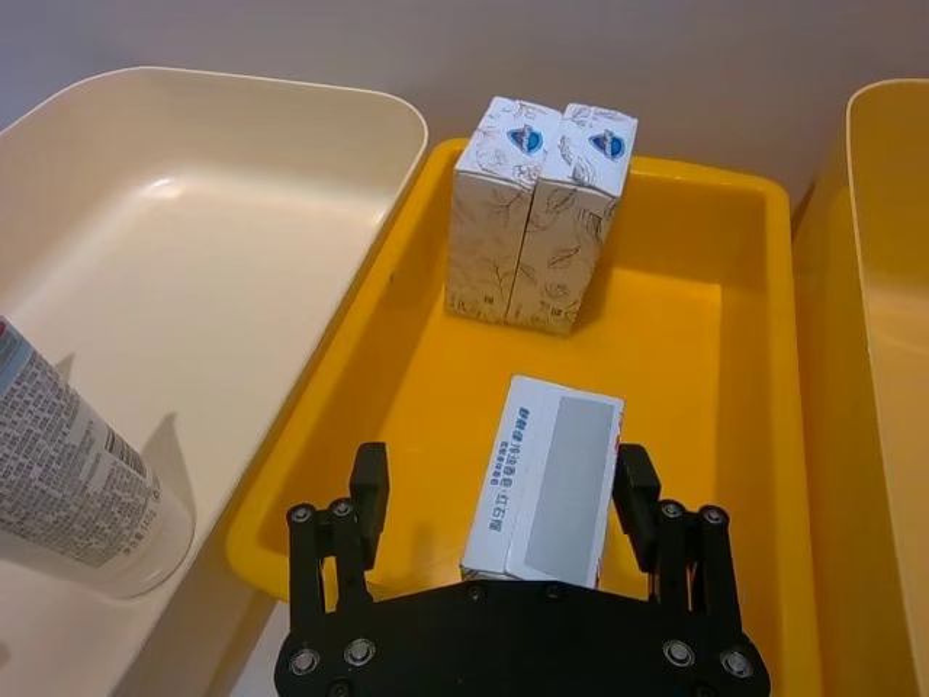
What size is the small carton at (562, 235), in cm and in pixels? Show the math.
Real size ≈ 11.3 cm
Endpoints: (532, 328), (605, 108)
Apparent size = √((605 − 532)² + (328 − 108)²) = 232 px
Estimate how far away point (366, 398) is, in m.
0.253
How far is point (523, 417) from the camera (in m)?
0.168
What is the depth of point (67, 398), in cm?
19.4
